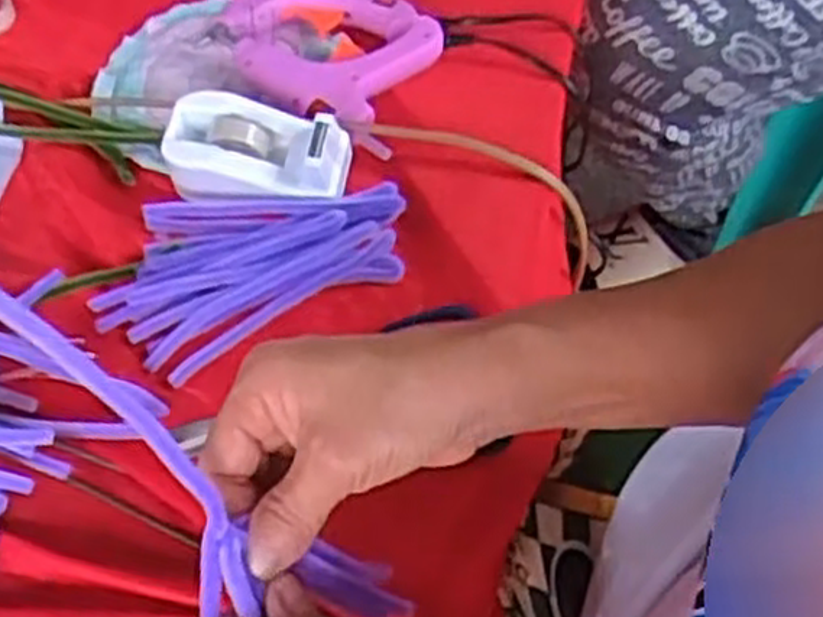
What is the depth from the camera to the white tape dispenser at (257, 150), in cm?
59.2
